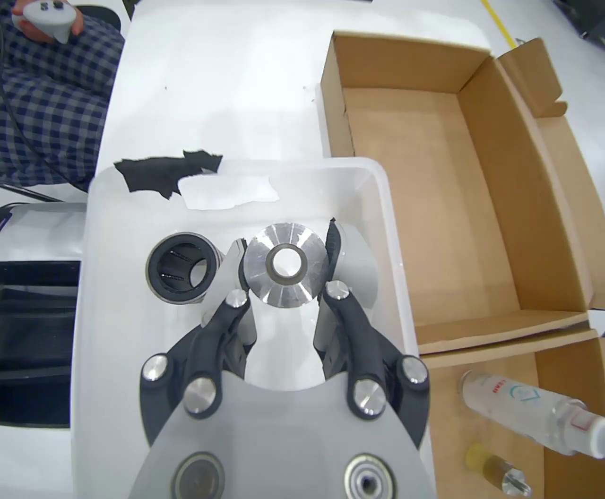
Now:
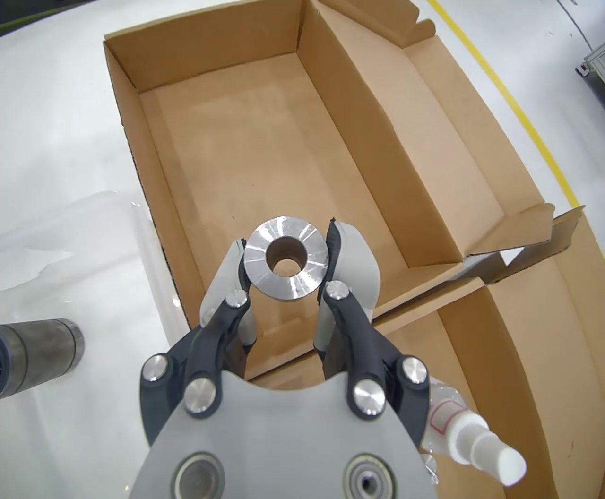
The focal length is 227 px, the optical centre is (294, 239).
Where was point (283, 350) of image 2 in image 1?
[445, 340]
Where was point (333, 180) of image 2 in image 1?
[471, 211]
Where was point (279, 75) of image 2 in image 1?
[440, 109]
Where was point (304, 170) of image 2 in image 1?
[449, 195]
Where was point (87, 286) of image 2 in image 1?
[248, 232]
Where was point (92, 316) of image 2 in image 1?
hidden
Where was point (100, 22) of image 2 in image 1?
[295, 14]
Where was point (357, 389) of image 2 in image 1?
on the gripper
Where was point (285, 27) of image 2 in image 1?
[462, 72]
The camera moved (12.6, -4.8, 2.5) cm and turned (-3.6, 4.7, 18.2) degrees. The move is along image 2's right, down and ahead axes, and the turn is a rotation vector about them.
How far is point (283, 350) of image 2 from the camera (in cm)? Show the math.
Same point in image 1: (445, 340)
Lens distortion: too large to triangulate
Depth ≈ 15.4 cm
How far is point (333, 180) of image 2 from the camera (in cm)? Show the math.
Same point in image 1: (471, 211)
Lens distortion: too large to triangulate
Depth ≈ 24.8 cm
